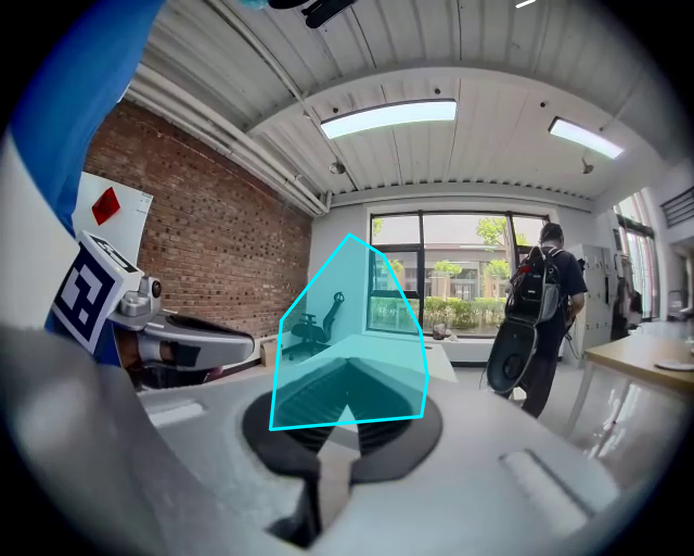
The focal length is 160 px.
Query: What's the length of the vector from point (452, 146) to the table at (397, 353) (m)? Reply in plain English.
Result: The distance of point (452, 146) from the table at (397, 353) is about 2.45 m.
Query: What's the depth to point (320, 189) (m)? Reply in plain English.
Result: The range from the camera to point (320, 189) is 2.84 m.
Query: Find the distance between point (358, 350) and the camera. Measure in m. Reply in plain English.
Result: Point (358, 350) is at a depth of 0.83 m.
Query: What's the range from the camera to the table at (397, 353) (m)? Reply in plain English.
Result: In this image, the depth of the table at (397, 353) is roughly 0.79 m.
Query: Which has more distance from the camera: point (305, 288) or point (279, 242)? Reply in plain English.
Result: Of point (279, 242) and point (305, 288), the one sitting further away is point (305, 288).
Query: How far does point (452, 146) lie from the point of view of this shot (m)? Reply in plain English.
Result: The range from the camera to point (452, 146) is 1.51 m.
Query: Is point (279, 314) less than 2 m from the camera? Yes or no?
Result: No.
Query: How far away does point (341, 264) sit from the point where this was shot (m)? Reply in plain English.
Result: The z-distance from the camera to point (341, 264) is 2.97 m.
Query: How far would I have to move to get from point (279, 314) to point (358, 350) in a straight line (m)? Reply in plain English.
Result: The vector from point (279, 314) to point (358, 350) has a length of 2.01 m.
